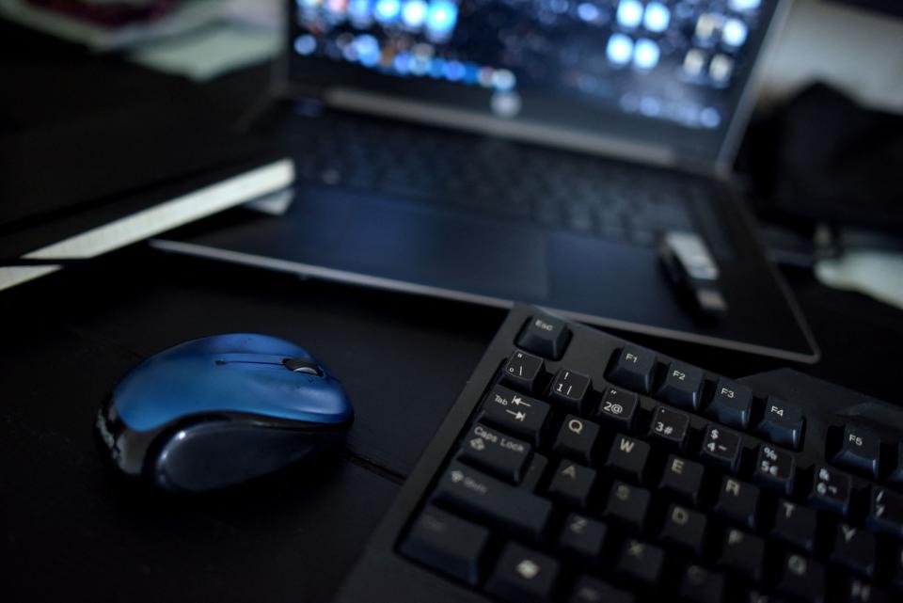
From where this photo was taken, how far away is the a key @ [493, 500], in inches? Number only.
12.9
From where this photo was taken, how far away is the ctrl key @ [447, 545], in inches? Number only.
12.5
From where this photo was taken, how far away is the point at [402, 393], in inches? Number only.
16.2
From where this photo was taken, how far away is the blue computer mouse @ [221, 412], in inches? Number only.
13.3
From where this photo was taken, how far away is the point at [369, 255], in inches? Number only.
18.4
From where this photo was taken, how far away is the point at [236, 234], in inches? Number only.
18.4
